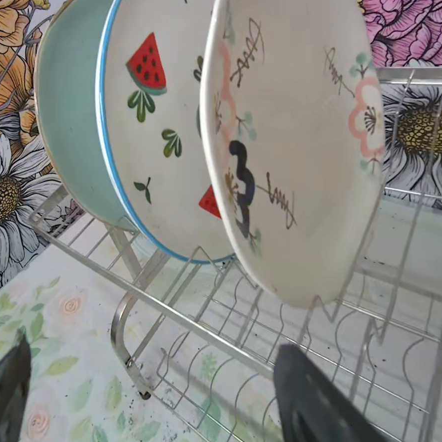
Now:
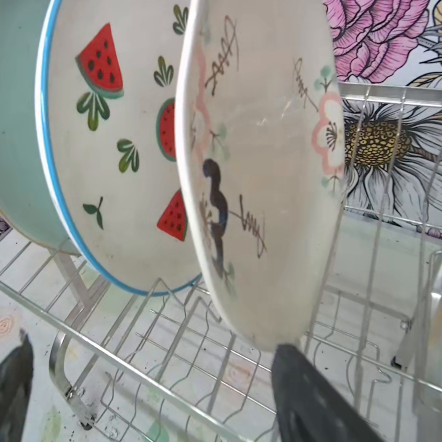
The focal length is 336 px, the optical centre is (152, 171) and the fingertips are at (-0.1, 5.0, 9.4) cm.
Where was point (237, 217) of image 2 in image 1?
[264, 191]
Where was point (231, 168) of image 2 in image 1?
[258, 148]
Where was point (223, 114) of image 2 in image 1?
[250, 103]
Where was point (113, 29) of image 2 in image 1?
[157, 37]
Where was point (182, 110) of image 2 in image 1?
[206, 99]
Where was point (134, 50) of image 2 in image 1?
[175, 53]
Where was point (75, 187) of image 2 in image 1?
[128, 169]
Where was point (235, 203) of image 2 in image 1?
[262, 179]
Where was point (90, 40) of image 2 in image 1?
[137, 48]
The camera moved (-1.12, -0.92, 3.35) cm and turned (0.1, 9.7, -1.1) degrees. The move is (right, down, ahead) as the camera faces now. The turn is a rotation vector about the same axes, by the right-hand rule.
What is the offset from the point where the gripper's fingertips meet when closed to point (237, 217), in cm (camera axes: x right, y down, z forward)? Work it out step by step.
Match in image 1: (264, 191)
Lens distortion: small
With the camera's turn undone = (264, 191) rotated by (-0.1, -9.7, 1.1) degrees = (203, 192)
Parallax in x = 203 − 237 = -34 px
Pixels from centre = 203 − 152 = 51 px
Depth = (focal length × move right − pixels from centre × move ahead) ÷ parallax = (336 × (-1.12) − 51 × 3.35) ÷ (-34) = (-376.32 − 170.85) ÷ (-34) = -547.17 ÷ (-34) = 16.1 cm
Right of the camera = (x − centre x) × depth ÷ focal length = (237 − 152) × 16.1 ÷ 336 = 4.1 cm
Down from the camera = (y − centre y) × depth ÷ focal length = (217 − 171) × 16.1 ÷ 336 = 2.2 cm
Offset = (right, down, depth) − fingertips = (4.1, 2.2, 16.1) − (-0.1, 5.0, 9.4) = (4.2, -2.8, 6.7) cm
Is that point where the fingertips would close? no
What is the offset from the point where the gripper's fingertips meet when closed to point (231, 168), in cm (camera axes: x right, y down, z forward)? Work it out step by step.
Match in image 1: (258, 148)
Lens distortion: small
With the camera's turn undone = (258, 148) rotated by (-0.1, -9.7, 1.1) degrees = (198, 151)
Parallax in x = 198 − 231 = -33 px
Pixels from centre = 198 − 152 = 46 px
Depth = (focal length × move right − pixels from centre × move ahead) ÷ parallax = (336 × (-1.12) − 46 × 3.35) ÷ (-33) = (-376.32 − 154.1) ÷ (-33) = -530.42 ÷ (-33) = 16.1 cm
Right of the camera = (x − centre x) × depth ÷ focal length = (231 − 152) × 16.1 ÷ 336 = 3.8 cm
Down from the camera = (y − centre y) × depth ÷ focal length = (168 − 171) × 16.1 ÷ 336 = -0.1 cm
Offset = (right, down, depth) − fingertips = (3.8, -0.1, 16.1) − (-0.1, 5.0, 9.4) = (3.9, -5.1, 6.7) cm
Is that point where the fingertips would close? no
